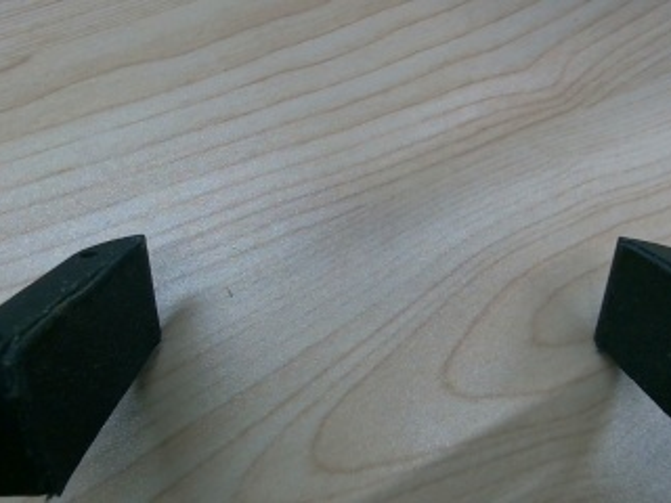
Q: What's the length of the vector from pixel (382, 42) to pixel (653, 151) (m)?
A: 0.077
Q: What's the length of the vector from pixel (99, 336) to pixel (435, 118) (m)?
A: 0.093
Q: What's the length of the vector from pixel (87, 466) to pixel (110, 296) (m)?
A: 0.038
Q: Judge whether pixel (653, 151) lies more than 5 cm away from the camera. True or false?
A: true
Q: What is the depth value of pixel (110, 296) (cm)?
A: 7.2
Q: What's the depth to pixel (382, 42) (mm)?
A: 130
